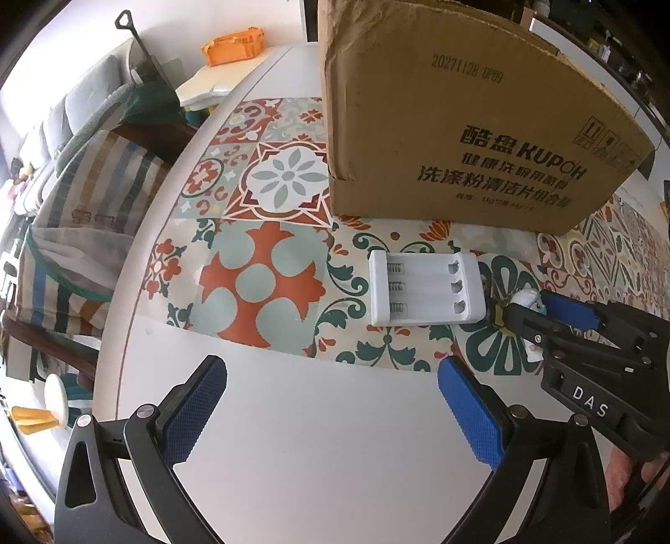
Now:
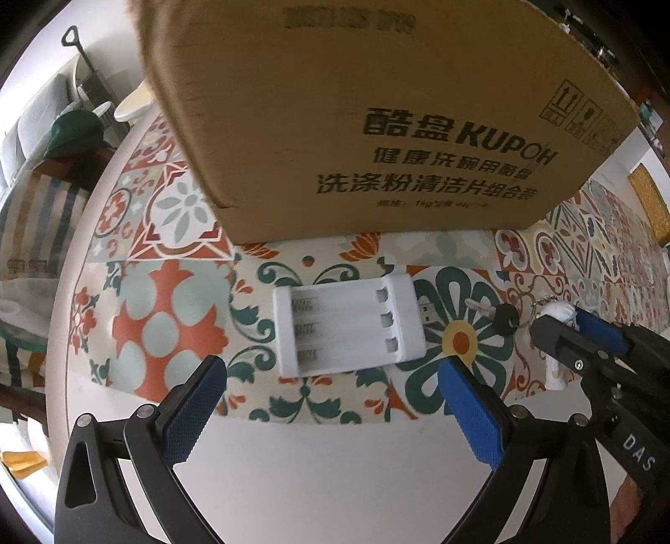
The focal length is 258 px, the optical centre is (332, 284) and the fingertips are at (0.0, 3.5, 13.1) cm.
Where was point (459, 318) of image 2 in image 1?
[508, 296]
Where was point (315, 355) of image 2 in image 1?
[401, 308]
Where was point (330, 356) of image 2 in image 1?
[413, 310]
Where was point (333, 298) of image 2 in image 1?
[415, 265]
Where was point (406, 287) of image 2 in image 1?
[473, 262]
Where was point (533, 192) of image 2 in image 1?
[568, 201]
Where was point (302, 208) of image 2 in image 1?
[401, 190]
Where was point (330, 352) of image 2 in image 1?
[412, 307]
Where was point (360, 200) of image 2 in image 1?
[445, 191]
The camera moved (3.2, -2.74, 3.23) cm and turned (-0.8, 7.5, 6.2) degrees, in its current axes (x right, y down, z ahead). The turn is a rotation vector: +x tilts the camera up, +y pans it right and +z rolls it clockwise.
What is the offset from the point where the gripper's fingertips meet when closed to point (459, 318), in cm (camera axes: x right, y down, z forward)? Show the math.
Match in image 1: (508, 296)
Lens distortion: too large to triangulate
Depth by eye ≈ 14.6 cm
Right of the camera ≈ 7.9 cm
Down from the camera ≈ 2.1 cm
Offset = (right, down, depth) - fingertips = (7.9, 2.1, 14.6) - (0.0, 3.5, 13.1) = (7.9, -1.4, 1.5) cm
Between the fingers? no
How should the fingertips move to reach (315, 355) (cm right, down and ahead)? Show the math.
Match in image 1: (401, 308)
Lens distortion: small
Without the rotation = (401, 308) rotated by (0.8, -7.5, -6.2) degrees = (368, 298)
Parallax in y = 298 - 355 = -57 px
Pixels from centre = 298 - 284 = 14 px
Depth = (focal length * move down - pixels from centre * move ahead) / parallax = (258 * (-2.74) - 14 * 3.23) / (-57) = (-706.92 - 45.22) / (-57) = -752.14 / (-57) = 13.2 cm
Right of the camera = (x - centre x) * depth / focal length = (315 - 332) * 13.2 / 258 = -0.9 cm
Down from the camera = (y - centre y) * depth / focal length = (355 - 284) * 13.2 / 258 = 3.6 cm
Offset = (right, down, depth) - fingertips = (-0.9, 3.6, 13.2) - (0.0, 3.5, 13.1) = (-0.9, 0.1, 0.1) cm
Between the fingers? yes
